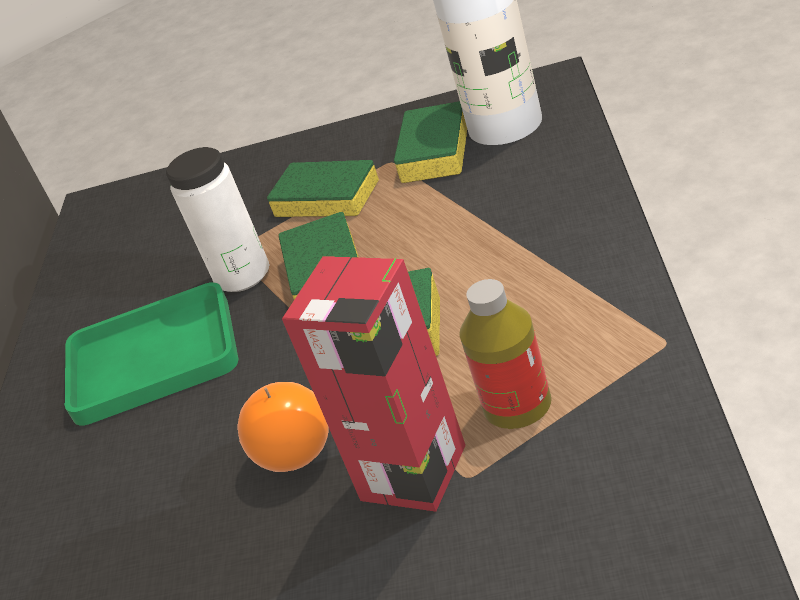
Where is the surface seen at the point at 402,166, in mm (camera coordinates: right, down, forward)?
(3, -150, 1287)

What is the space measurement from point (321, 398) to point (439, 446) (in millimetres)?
109

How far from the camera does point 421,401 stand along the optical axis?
2.878ft

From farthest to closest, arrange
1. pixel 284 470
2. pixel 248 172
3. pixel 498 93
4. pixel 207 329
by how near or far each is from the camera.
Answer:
1. pixel 248 172
2. pixel 498 93
3. pixel 207 329
4. pixel 284 470

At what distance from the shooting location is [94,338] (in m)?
1.22

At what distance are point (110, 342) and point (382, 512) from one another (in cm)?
42.5

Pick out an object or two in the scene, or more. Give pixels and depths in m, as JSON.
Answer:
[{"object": "jar", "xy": [217, 219], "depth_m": 1.161}, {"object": "box", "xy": [377, 379], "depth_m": 0.827}]

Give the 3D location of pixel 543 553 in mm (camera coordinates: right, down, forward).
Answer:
(107, 188, 853)

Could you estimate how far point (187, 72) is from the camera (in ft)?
10.60

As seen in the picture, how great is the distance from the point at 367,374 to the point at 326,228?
0.41 meters

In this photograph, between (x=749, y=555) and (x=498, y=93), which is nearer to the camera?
(x=749, y=555)

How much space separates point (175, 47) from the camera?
11.139 ft

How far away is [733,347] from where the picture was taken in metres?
1.83

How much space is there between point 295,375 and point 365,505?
0.637ft

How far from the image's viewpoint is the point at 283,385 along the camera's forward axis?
974 millimetres

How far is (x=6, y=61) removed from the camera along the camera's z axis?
11.982 feet

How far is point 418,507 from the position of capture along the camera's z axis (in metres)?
0.92

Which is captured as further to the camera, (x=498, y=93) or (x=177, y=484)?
(x=498, y=93)
